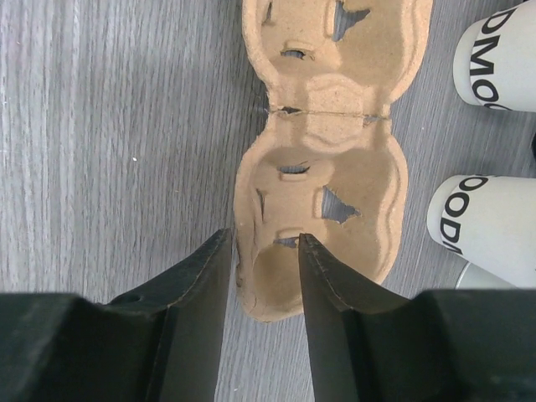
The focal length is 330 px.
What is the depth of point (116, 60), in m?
0.150
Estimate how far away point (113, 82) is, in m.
0.152
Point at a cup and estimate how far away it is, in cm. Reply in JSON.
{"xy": [481, 217], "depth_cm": 22.0}
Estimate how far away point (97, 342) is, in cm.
4.0
